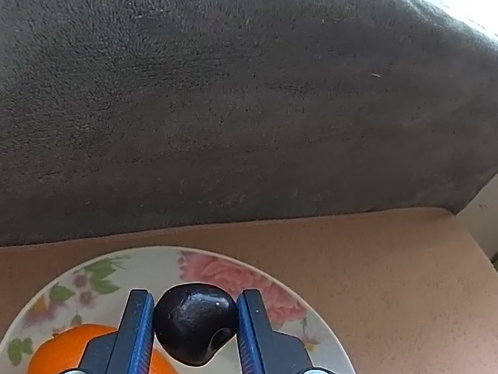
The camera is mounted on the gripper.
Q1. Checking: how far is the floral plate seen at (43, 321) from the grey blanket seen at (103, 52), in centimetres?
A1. approx. 12 centimetres

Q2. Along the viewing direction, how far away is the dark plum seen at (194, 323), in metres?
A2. approx. 0.11 metres

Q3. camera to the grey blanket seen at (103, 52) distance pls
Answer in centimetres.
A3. approx. 14 centimetres

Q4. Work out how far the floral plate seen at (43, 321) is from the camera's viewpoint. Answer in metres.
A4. approx. 0.18 metres

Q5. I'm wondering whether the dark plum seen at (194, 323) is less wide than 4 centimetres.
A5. yep

